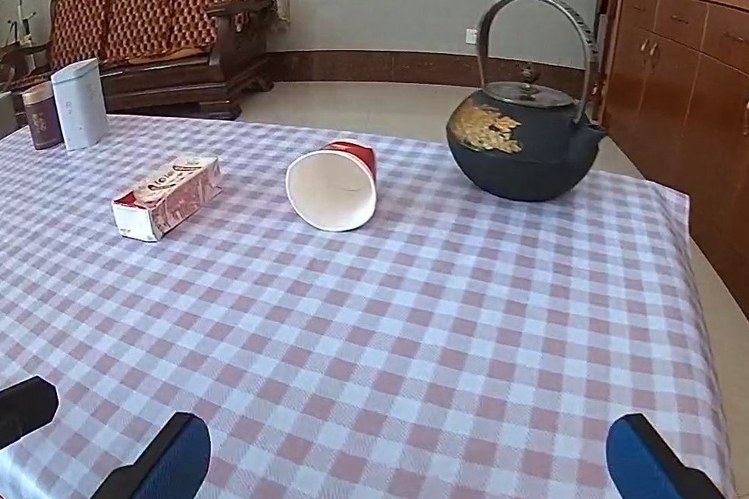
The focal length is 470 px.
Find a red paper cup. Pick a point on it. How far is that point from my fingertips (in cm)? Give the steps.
Where the fingertips would meet: pixel (412, 409), depth: about 12.9 cm
Red paper cup: pixel (334, 189), depth: about 37.6 cm
Forward = object depth - fingertip depth = 37.6 - 12.9 = 24.7 cm
Right of the fingertips: about -6.1 cm
Down from the fingertips: about -10.9 cm
Distance = sqrt(forward^2 + right^2 + down^2) = sqrt(24.7^2 + (-6.1)^2 + (-10.9)^2) = 27.7 cm
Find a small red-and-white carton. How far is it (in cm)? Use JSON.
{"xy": [166, 197], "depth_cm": 37.1}
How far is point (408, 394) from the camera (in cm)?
25.1
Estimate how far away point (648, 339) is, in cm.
28.5
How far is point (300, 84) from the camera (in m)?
2.544
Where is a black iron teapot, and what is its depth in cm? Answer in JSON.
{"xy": [523, 149], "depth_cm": 38.1}
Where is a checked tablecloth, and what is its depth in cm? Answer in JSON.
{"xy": [403, 349], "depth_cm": 27.8}
